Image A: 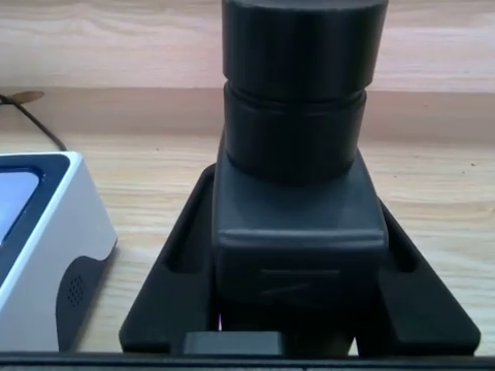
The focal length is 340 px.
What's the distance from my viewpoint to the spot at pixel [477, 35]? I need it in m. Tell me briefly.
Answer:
It's 0.354 meters away.
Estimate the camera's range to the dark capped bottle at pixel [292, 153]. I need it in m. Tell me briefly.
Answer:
Looks like 0.074 meters.
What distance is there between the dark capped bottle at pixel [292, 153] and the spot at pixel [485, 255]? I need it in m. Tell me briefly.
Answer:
About 0.186 meters apart.
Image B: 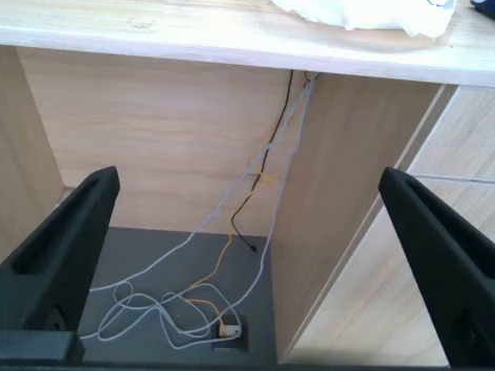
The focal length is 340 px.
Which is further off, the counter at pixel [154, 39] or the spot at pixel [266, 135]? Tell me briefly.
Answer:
The spot at pixel [266, 135] is more distant.
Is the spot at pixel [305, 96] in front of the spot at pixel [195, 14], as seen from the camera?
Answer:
No
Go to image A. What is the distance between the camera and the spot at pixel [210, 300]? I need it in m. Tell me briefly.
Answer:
Looks like 0.074 meters.
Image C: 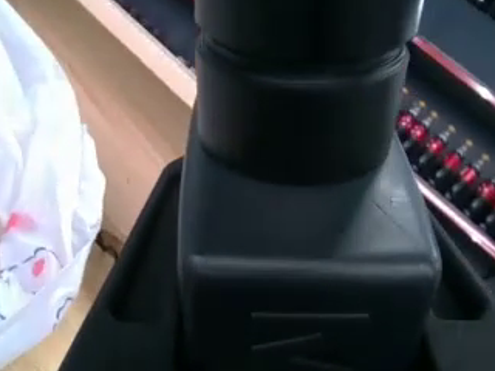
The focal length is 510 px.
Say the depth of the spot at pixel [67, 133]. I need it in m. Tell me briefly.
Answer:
Around 0.358 meters.
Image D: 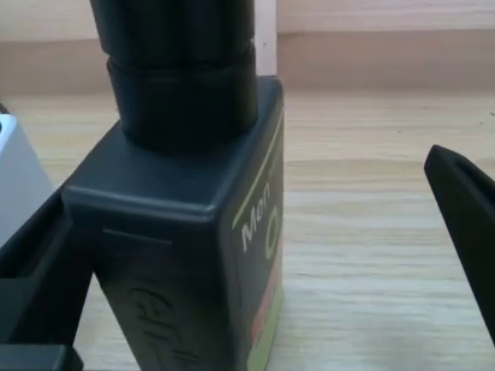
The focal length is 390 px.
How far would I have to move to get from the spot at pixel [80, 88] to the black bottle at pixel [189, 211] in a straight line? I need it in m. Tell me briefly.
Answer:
I'd say 0.324 meters.
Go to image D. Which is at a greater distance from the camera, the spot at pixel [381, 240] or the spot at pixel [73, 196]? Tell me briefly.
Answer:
The spot at pixel [381, 240] is deeper.
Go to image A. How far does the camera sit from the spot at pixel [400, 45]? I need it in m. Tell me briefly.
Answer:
Roughly 0.374 meters.
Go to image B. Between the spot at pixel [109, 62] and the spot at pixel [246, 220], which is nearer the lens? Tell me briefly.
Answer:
the spot at pixel [109, 62]
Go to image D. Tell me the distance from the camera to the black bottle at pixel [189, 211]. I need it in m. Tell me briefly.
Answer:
Looks like 0.066 meters.
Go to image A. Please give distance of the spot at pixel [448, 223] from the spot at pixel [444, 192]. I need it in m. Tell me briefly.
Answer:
roughly 0.036 meters
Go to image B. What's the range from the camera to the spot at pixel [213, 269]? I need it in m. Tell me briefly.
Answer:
Roughly 1.244 meters.
